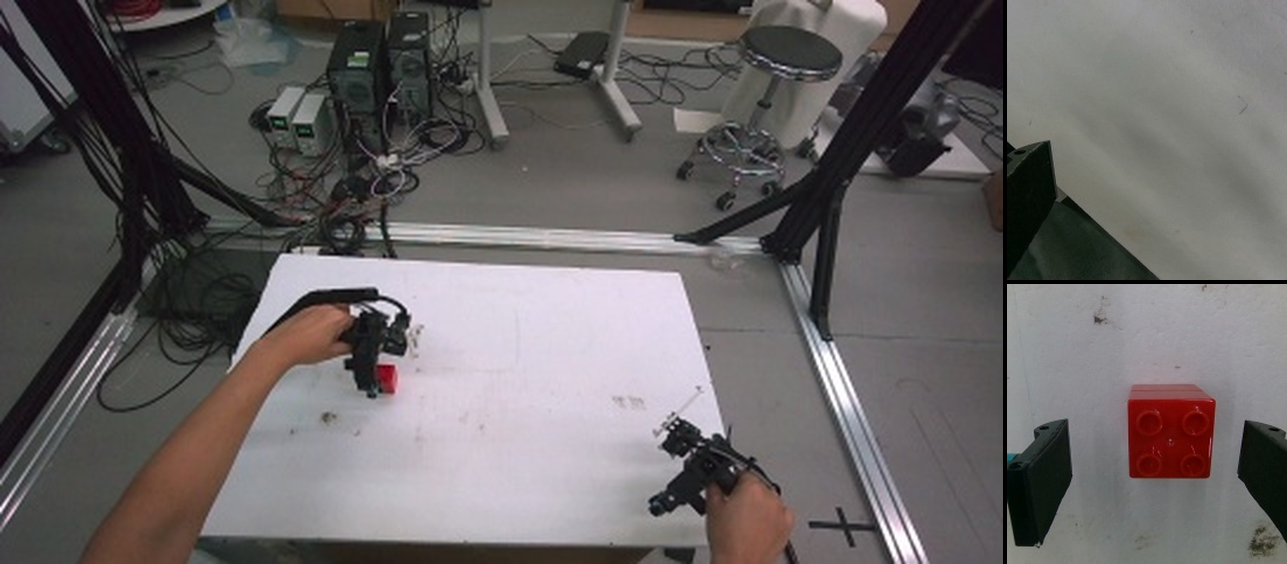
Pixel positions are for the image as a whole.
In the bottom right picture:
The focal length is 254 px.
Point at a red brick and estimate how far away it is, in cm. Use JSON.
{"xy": [1169, 430], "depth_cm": 8.7}
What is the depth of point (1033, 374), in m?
0.125
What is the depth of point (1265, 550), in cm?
15.0
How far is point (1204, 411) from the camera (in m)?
0.085
